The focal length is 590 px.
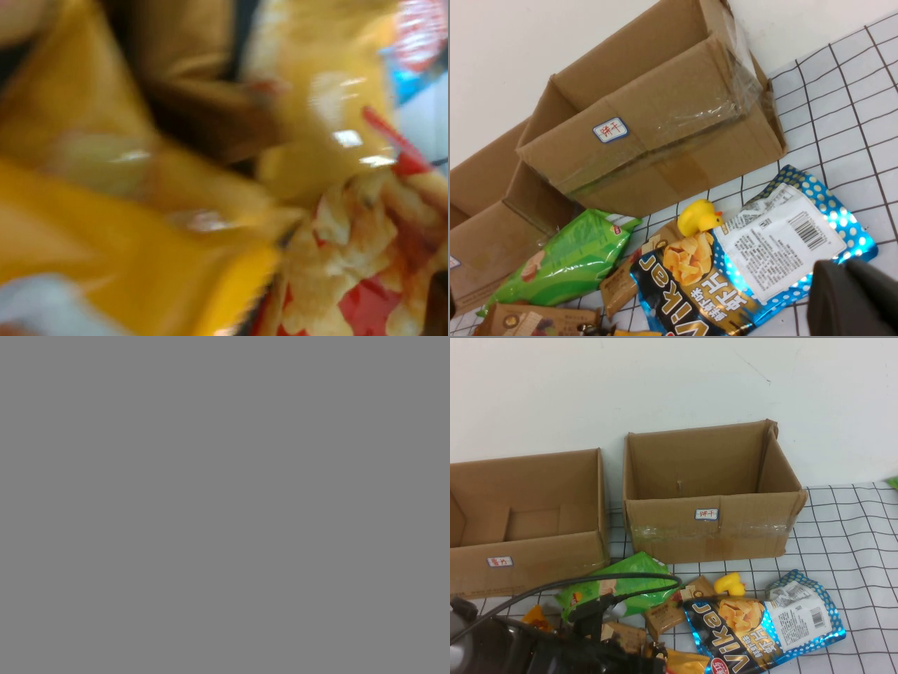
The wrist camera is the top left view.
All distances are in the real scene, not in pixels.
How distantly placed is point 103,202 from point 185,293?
2.2 centimetres

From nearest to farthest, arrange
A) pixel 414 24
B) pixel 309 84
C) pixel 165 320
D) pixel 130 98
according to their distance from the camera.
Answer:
pixel 165 320, pixel 130 98, pixel 309 84, pixel 414 24

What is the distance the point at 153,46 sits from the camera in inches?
5.13

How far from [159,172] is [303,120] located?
45 mm

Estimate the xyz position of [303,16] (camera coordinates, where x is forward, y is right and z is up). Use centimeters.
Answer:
(15.1, 2.0, 3.9)

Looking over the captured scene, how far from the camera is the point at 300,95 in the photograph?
0.494ft

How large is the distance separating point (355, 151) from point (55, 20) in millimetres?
88

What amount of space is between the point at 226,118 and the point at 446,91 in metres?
0.156

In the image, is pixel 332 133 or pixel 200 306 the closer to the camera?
pixel 200 306

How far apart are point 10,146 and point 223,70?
0.049 meters

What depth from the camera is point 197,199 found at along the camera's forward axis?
13.3 centimetres

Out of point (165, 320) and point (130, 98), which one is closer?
point (165, 320)

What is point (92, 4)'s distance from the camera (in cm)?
11.9

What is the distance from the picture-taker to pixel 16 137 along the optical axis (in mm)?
110

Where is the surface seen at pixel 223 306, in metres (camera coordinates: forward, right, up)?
(0.107, 0.000, -0.025)

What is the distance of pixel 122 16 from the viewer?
0.133m

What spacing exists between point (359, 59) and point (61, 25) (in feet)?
0.276

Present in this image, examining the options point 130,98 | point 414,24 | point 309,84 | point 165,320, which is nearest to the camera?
point 165,320

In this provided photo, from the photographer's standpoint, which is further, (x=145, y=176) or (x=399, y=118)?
(x=399, y=118)

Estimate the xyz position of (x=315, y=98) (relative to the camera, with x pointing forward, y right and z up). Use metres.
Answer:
(0.154, 0.024, 0.018)

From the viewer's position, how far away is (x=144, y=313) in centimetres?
10.2

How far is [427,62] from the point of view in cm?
22.6

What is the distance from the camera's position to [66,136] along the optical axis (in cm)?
11.5
